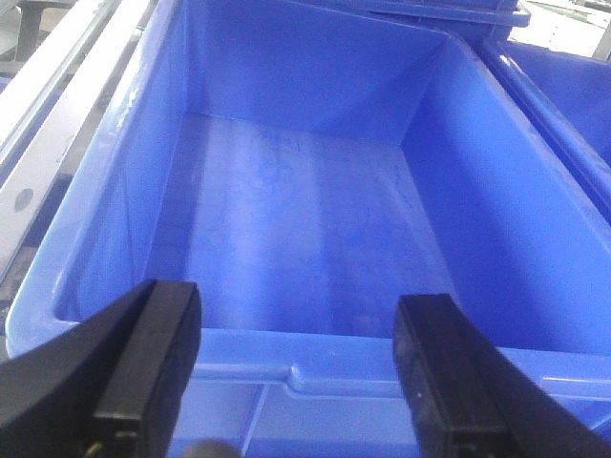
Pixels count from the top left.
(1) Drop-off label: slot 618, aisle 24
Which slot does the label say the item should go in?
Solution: Slot 618
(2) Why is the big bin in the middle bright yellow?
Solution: The big bin in the middle is actually blue, not yellow.
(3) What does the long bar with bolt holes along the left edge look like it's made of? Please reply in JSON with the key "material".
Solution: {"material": "metal"}
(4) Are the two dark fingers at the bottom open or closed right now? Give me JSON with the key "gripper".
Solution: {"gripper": "open"}
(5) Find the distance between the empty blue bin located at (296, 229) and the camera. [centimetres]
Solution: Roughly 51.4 centimeters.
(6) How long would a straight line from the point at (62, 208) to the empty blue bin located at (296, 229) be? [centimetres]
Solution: Roughly 29.5 centimeters.
